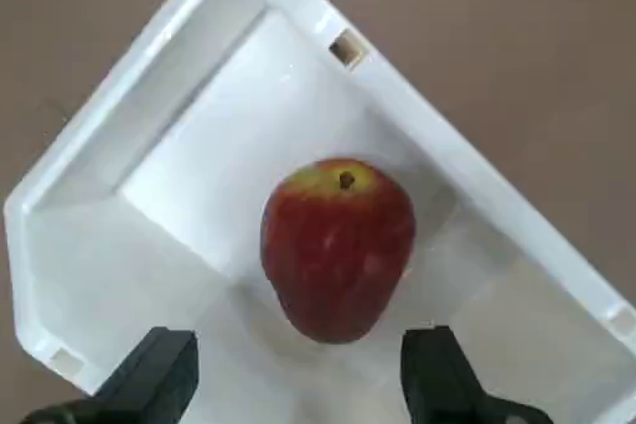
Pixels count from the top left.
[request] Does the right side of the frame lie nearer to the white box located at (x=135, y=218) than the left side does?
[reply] no
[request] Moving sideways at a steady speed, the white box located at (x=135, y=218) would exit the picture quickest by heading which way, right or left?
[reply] left
